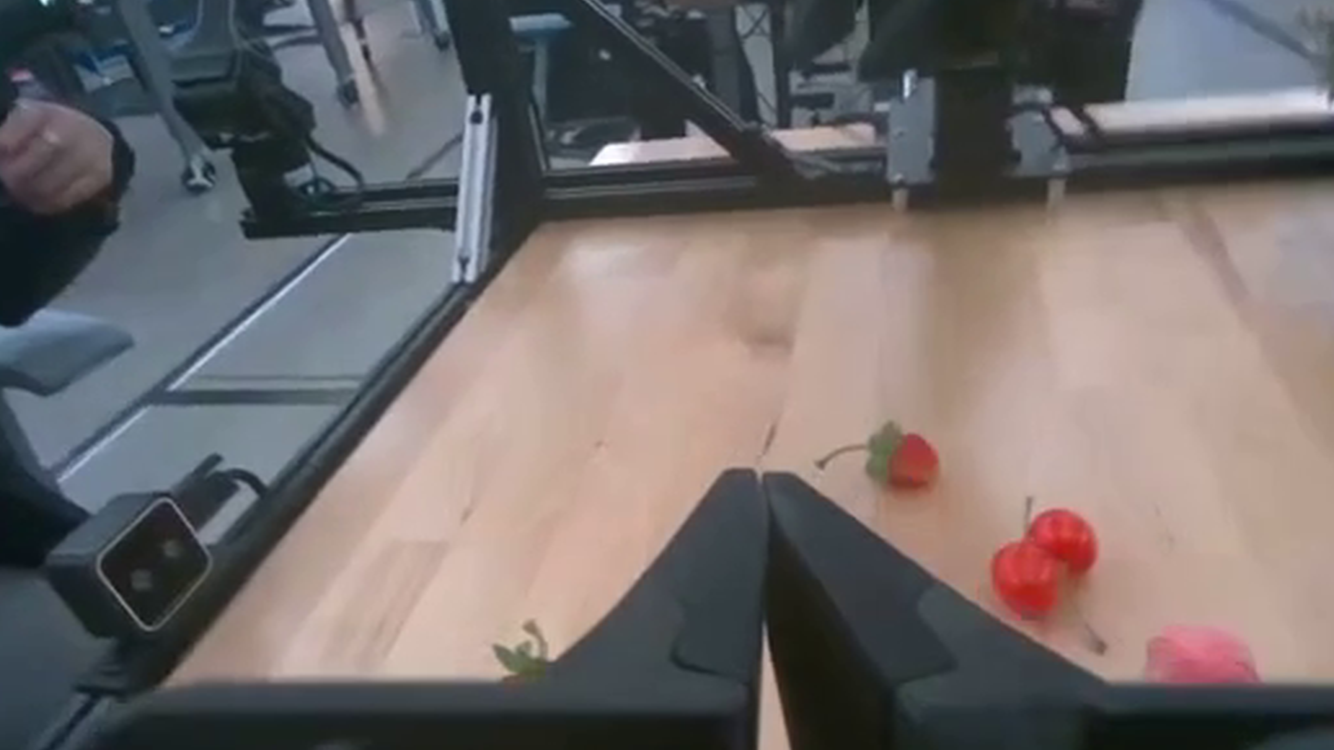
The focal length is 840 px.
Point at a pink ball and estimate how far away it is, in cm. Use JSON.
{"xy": [1198, 655], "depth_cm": 26.2}
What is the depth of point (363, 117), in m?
3.97
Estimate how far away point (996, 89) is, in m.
0.60
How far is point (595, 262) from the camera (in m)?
0.64
